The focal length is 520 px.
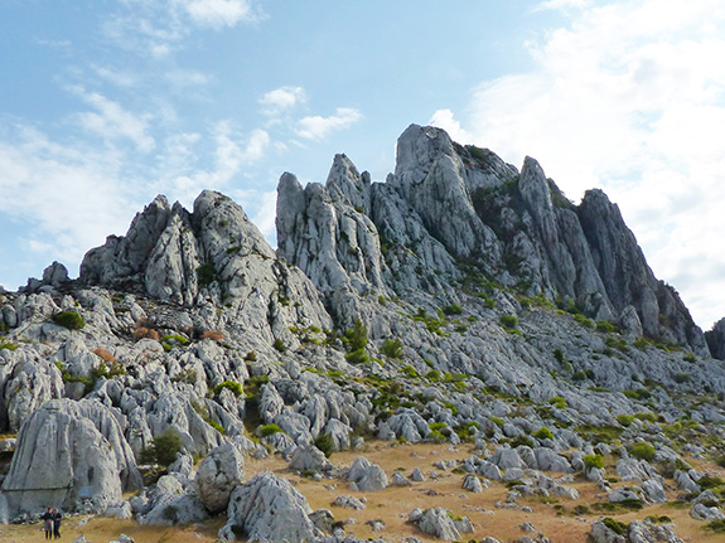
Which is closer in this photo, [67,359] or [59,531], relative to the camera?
[59,531]

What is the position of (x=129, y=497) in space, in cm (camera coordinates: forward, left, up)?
(3511, 1576, -1529)

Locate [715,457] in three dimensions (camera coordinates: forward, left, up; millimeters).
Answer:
(62436, -42184, -22379)

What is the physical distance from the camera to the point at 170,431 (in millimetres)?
42150

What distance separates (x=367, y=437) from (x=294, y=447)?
36.9 feet

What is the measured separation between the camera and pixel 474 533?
111ft

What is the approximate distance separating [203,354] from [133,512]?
93.6 ft

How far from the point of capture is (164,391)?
155 ft

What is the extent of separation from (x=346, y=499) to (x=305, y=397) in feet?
78.0

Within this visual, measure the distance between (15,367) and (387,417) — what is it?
1495 inches

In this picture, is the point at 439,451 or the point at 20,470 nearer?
the point at 20,470

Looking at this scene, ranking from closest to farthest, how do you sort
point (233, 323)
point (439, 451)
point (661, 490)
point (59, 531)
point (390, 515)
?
1. point (59, 531)
2. point (390, 515)
3. point (661, 490)
4. point (439, 451)
5. point (233, 323)

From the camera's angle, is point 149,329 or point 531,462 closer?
point 531,462

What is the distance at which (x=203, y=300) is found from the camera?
76.9m

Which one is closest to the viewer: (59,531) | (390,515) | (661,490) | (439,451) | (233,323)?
(59,531)

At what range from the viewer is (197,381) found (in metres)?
54.2

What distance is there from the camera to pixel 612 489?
4684 cm

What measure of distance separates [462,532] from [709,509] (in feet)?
68.5

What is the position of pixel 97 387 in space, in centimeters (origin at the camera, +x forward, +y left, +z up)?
(4564, 2318, -1021)

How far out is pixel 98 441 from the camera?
3488cm

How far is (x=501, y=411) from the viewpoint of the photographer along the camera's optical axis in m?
69.5

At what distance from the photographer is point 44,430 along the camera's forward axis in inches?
1332

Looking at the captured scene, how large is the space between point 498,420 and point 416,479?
2399 cm
